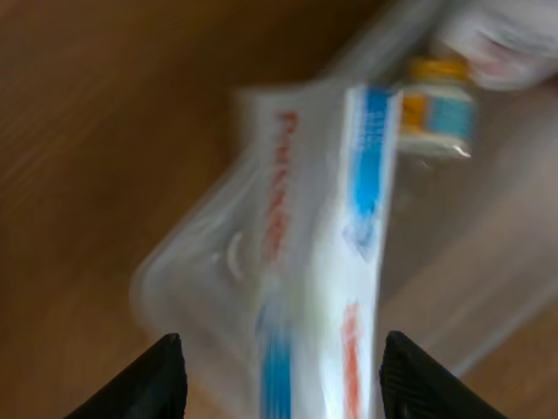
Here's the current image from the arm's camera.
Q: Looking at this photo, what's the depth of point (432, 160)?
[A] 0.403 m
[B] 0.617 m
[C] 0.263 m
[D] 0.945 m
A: C
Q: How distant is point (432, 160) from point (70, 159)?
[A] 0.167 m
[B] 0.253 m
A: B
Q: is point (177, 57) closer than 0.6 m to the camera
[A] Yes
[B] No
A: A
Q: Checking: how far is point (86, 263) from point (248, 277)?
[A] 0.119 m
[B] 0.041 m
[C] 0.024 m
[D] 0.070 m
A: A
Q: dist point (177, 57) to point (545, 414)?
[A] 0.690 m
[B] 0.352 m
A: B
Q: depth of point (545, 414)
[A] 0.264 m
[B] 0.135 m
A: A
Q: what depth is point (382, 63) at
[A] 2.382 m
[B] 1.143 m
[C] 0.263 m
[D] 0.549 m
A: C
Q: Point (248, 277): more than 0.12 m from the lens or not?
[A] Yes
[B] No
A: A
